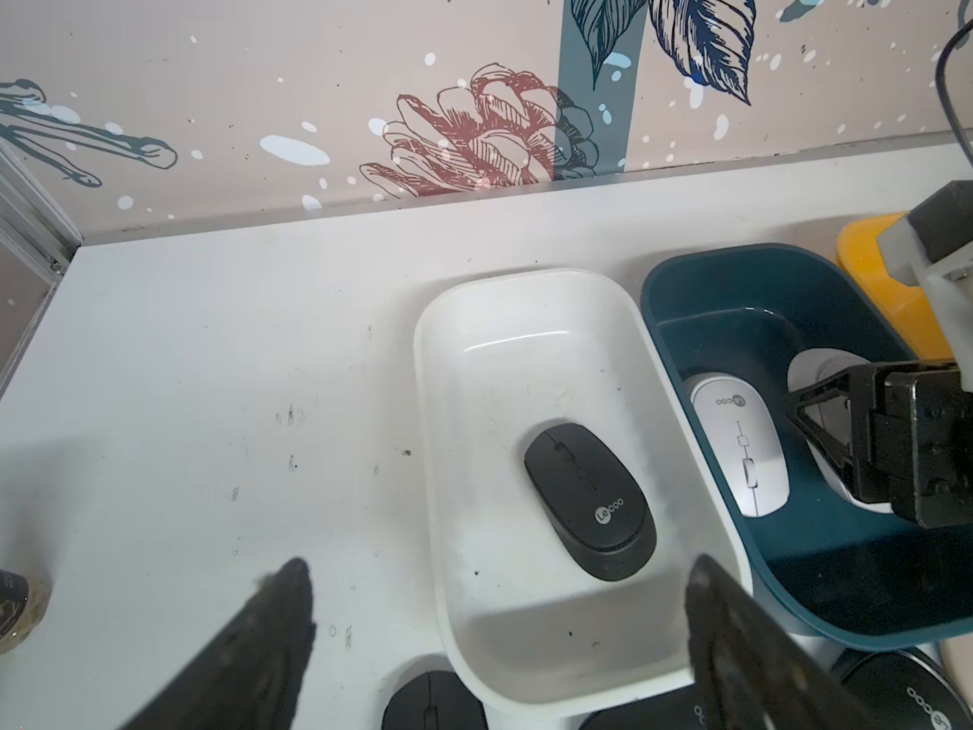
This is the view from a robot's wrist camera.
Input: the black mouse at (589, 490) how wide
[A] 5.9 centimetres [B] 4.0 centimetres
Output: [A] 5.9 centimetres
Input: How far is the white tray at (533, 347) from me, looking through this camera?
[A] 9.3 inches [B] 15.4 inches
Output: [B] 15.4 inches
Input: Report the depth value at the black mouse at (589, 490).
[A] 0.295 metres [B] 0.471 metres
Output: [A] 0.295 metres
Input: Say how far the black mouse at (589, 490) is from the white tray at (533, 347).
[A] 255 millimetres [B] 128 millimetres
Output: [B] 128 millimetres
